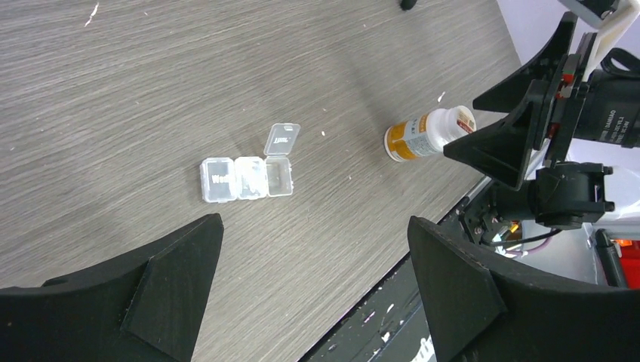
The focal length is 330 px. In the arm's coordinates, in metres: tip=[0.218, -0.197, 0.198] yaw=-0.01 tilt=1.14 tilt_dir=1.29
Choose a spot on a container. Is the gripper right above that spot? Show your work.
Container: pixel (416, 139)
Spot straight below the gripper: (215, 233)
Offset right in the picture ≈ 0.211 m
Offset up in the picture ≈ 0.112 m
Picture right, in the arm's axes = (cos(yaw), sin(yaw)) = (cos(-0.01), sin(-0.01)) = (1.000, -0.010)
Picture up, in the arm's axes = (-sin(yaw), cos(yaw)) = (0.010, 1.000)
Move = offset right · picture right + offset up · picture up = 0.211 · (1.000, -0.010) + 0.112 · (0.010, 1.000) = (0.212, 0.110) m
Goal = tip + move = (0.218, -0.197) + (0.212, 0.110) = (0.430, -0.087) m
Length of the move = √(0.212² + 0.110²) = 0.239 m
Lined up (within 0.02 m)? 0.239 ≥ 0.02, so no
